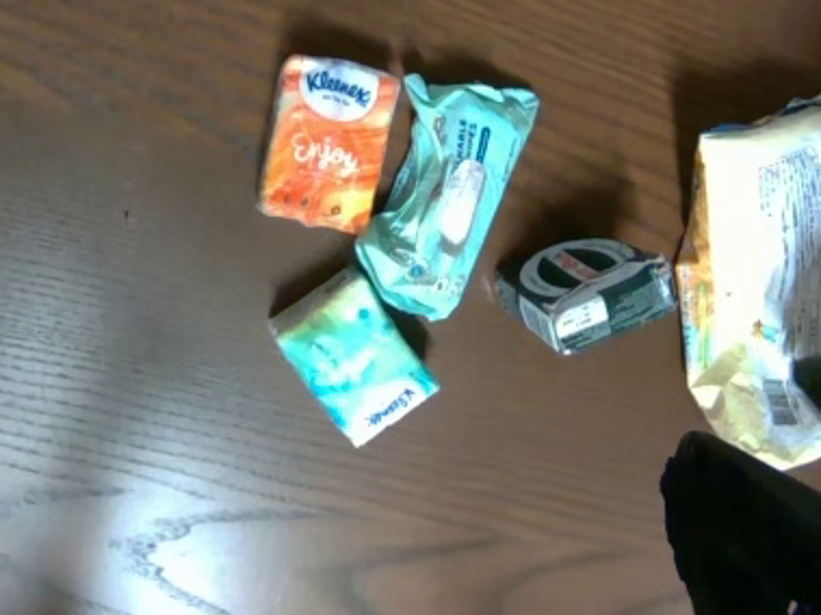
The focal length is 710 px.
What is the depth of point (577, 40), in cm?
36.1
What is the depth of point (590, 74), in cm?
36.6
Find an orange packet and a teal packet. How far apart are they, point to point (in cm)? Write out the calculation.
Orange packet: pixel (339, 96), depth ≈ 31.3 cm
Teal packet: pixel (421, 243), depth ≈ 32.8 cm
Difference across the image ≈ 7.6 cm
Depth difference = 32.8 − 31.3 = 1.5 cm
Distance = √(difference across the image² + depth difference²) = √(7.6² + 1.5²) = 7.7 cm
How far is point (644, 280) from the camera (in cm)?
31.3
